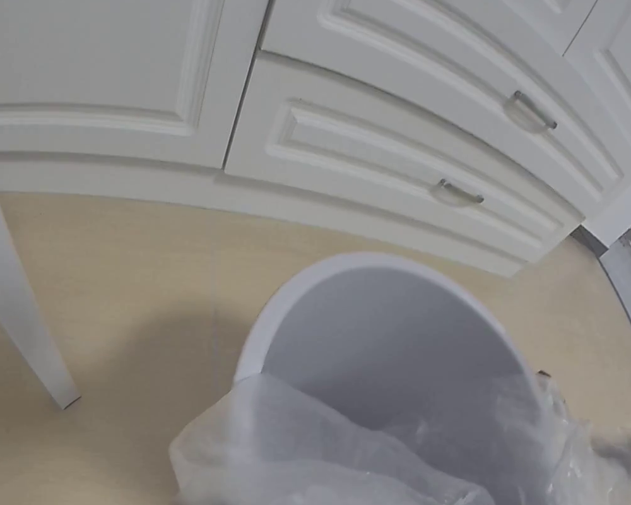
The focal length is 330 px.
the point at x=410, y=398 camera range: 27 cm
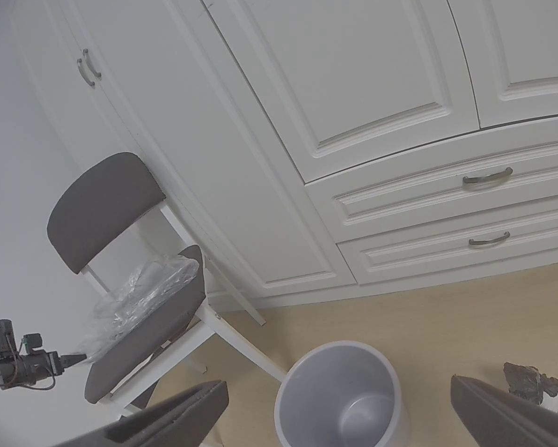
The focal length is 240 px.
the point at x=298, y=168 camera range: 56 cm
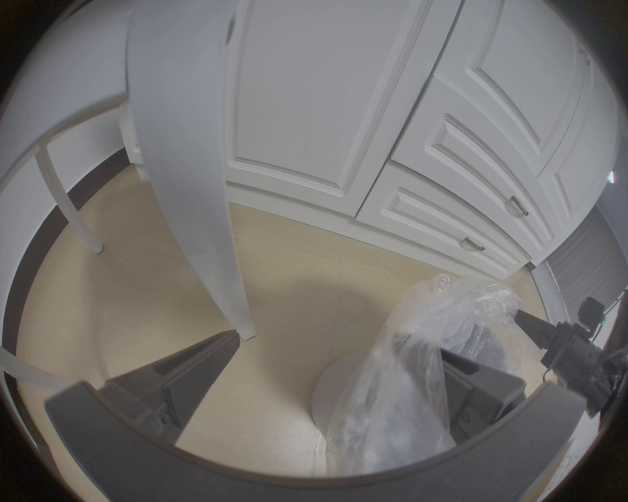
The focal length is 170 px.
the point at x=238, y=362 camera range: 26 cm
